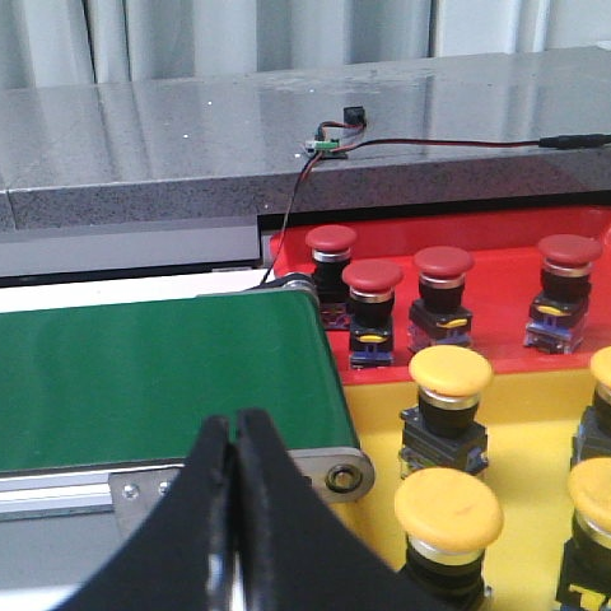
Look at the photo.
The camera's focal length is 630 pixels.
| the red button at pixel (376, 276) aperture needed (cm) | 4 |
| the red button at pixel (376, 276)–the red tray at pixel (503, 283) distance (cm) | 20 |
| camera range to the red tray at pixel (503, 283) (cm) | 53 |
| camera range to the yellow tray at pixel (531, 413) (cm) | 37 |
